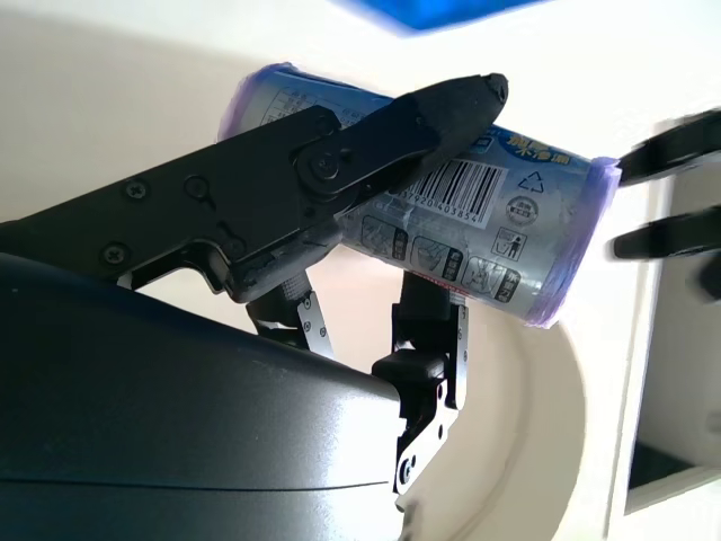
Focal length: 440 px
depth of the spot at pixel (x=633, y=335)
Answer: 25.8 inches
